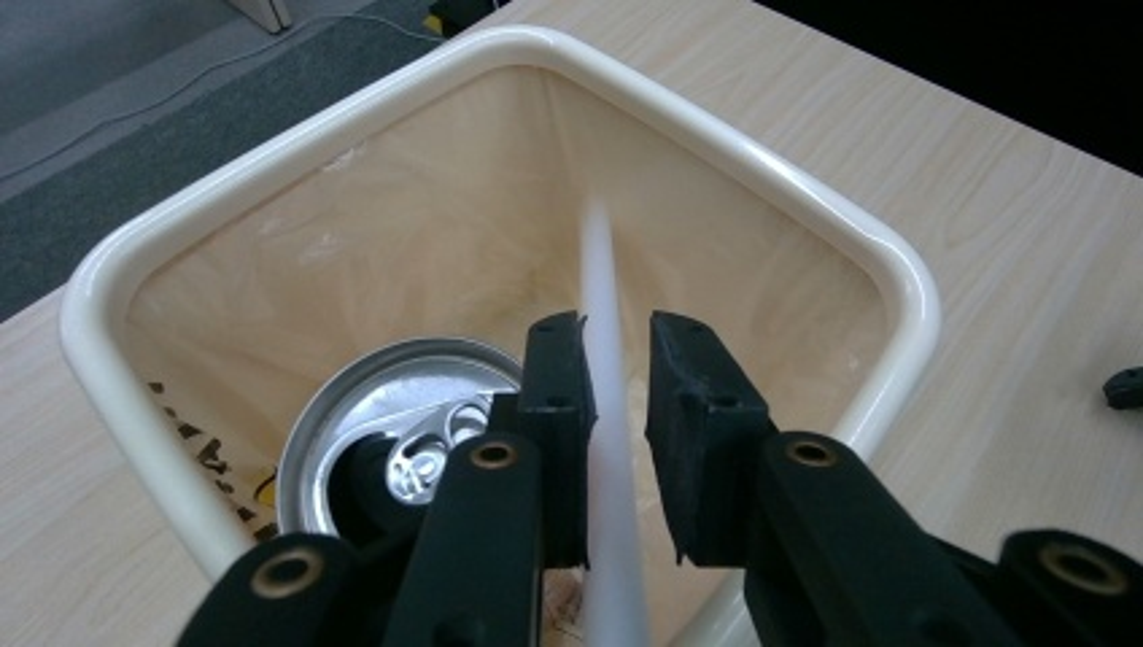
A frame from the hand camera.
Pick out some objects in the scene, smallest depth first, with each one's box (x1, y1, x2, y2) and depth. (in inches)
silver aluminum can: [278, 337, 523, 542], 4.4 in
white plastic bin: [62, 27, 938, 642], 8.0 in

